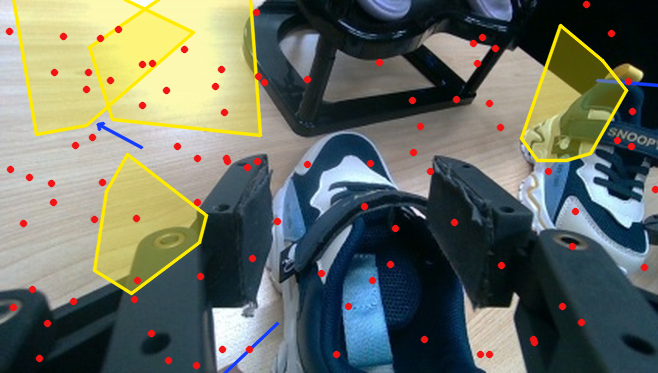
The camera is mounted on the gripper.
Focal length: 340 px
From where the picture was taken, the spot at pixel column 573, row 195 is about 0.296 metres away.
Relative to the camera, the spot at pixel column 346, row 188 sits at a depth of 0.200 metres.
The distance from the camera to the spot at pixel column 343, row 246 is 0.140 metres.
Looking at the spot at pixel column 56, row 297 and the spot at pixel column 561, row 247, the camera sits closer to the spot at pixel column 561, row 247.
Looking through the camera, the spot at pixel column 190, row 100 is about 0.295 metres away.
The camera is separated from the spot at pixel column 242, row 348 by 0.185 metres.
